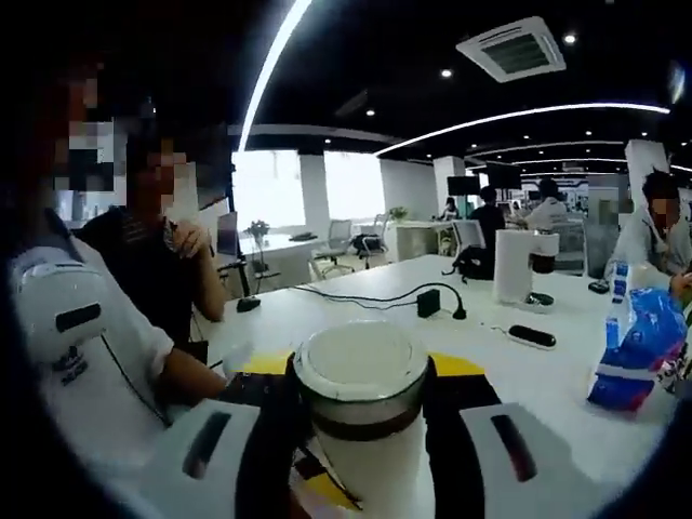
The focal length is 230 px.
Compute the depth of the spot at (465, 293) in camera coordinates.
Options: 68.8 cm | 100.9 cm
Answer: 68.8 cm
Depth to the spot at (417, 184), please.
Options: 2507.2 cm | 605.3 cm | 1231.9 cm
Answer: 605.3 cm
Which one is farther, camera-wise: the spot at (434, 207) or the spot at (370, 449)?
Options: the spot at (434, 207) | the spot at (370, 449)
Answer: the spot at (434, 207)
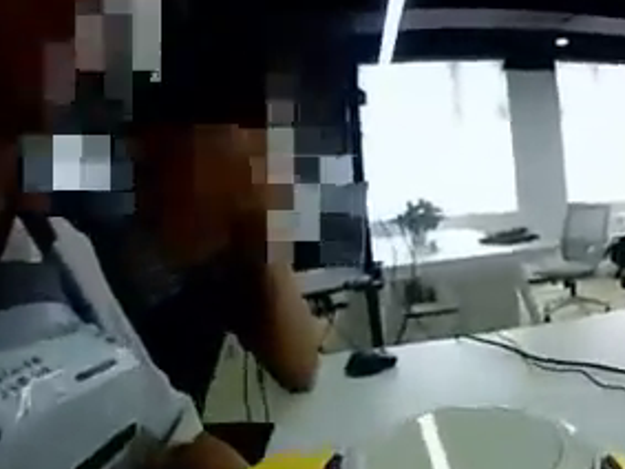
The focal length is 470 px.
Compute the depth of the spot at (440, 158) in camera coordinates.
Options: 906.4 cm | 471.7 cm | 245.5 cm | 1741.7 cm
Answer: 471.7 cm
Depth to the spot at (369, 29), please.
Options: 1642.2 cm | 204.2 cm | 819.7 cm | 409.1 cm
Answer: 409.1 cm
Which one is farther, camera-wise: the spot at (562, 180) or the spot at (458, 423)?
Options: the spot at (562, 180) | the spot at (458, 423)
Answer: the spot at (562, 180)
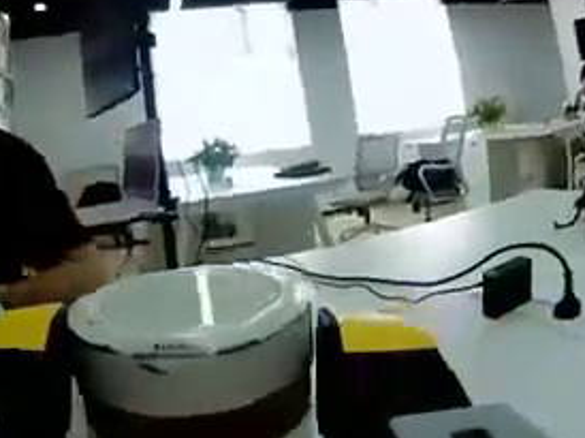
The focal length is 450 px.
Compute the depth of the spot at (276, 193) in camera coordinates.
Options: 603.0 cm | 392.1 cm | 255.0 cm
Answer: 255.0 cm
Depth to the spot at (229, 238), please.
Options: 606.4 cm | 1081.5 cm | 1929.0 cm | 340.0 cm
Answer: 340.0 cm
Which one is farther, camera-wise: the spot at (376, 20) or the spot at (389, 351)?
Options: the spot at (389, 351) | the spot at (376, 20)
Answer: the spot at (376, 20)
